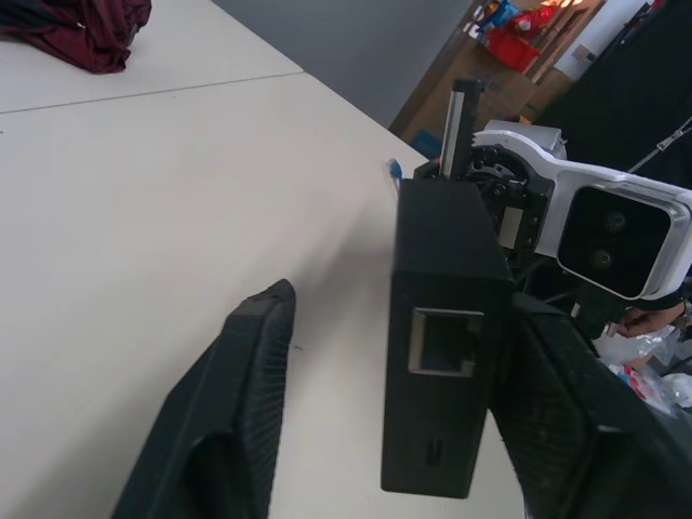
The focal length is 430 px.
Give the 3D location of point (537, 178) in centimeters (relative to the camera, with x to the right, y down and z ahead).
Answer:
(8.2, -3.6, 18.1)

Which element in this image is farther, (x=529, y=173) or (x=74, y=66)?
(x=74, y=66)

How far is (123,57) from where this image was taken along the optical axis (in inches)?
13.50

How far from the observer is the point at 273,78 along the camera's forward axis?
0.532m

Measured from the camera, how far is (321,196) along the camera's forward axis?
38.2 cm

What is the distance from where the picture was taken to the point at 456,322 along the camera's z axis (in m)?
0.075

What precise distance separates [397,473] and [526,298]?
45 millimetres

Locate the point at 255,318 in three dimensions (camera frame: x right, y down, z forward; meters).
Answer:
(-0.017, 0.011, 0.081)

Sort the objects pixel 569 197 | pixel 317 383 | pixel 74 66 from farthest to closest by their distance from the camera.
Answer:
pixel 74 66
pixel 317 383
pixel 569 197

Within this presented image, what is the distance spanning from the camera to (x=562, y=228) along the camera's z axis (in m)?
0.176

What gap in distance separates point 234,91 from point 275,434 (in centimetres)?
42.7

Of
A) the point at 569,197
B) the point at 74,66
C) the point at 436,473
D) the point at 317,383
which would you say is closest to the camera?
the point at 436,473

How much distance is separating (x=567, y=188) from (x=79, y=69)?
356 millimetres

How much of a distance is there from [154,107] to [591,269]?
1.093 ft

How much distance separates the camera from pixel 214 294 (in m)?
0.239

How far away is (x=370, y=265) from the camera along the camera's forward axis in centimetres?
34.4

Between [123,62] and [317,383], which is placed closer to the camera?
[317,383]

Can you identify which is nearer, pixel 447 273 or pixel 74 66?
pixel 447 273

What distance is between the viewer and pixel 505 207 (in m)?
0.182

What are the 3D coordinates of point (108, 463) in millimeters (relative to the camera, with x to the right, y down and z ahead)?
(-88, 75, 156)

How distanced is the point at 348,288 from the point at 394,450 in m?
0.222

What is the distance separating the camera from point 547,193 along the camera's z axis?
0.575ft
